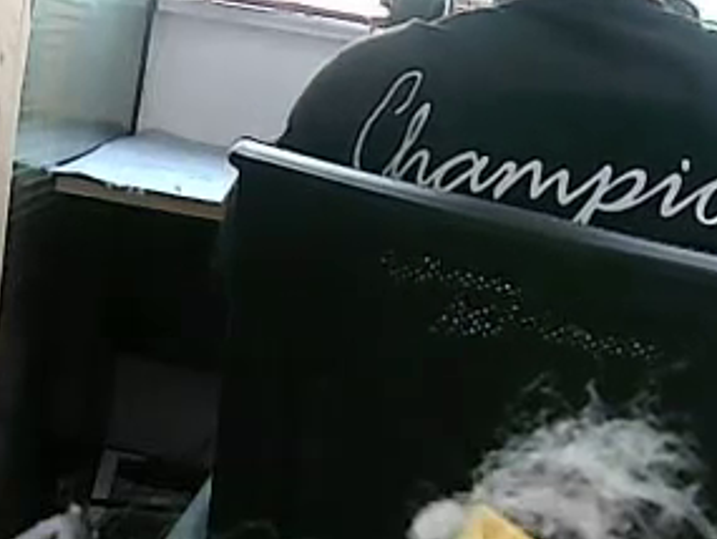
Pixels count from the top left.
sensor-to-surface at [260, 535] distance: 66 cm
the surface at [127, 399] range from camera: 199 cm
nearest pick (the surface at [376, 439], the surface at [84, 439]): The surface at [376, 439]
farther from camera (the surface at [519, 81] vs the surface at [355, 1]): The surface at [355, 1]
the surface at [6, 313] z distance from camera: 139 cm
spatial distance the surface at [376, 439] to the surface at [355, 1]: 169 cm
